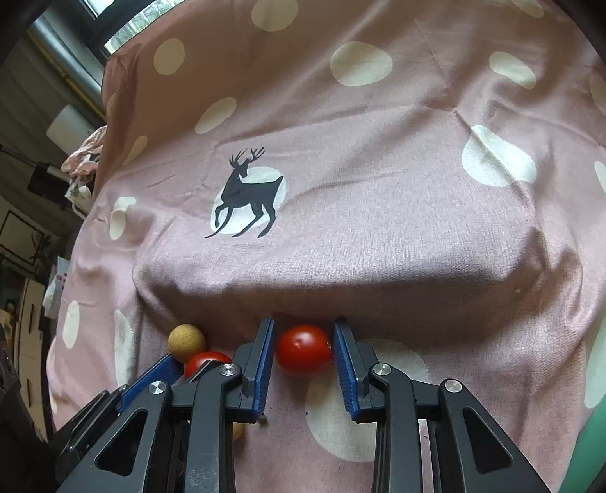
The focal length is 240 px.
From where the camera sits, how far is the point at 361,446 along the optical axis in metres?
0.09

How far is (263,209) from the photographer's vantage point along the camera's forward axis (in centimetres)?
17.7

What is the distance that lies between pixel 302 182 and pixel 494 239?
0.13 metres

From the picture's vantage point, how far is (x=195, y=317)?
13.7 centimetres

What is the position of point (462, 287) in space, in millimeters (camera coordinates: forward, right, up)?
(89, 71, -17)

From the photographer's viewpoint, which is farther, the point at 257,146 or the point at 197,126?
the point at 197,126

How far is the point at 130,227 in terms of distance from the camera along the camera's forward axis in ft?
0.72

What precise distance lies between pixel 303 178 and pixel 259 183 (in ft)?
0.13

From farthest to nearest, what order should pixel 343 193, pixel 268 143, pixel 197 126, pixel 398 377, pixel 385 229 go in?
pixel 197 126 > pixel 268 143 > pixel 343 193 > pixel 385 229 > pixel 398 377

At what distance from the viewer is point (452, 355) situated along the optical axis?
97 millimetres

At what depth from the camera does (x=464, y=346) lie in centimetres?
9.5

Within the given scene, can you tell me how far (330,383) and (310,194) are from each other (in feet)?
0.40

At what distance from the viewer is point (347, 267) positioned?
0.348 feet

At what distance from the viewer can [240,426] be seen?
0.11 metres

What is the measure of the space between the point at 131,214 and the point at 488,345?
330mm

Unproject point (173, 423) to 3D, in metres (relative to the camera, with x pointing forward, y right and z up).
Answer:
(0.058, -0.045, -0.060)

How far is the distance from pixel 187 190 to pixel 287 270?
0.550 ft

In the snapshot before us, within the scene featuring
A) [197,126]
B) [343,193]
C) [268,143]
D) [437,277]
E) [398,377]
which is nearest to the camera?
[398,377]

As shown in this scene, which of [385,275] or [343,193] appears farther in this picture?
[343,193]

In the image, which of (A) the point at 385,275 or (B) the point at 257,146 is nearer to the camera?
(A) the point at 385,275

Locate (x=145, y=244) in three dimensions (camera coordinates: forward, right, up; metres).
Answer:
(0.174, -0.135, 0.004)

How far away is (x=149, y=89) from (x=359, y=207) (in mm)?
425

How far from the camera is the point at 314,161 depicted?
0.599 ft
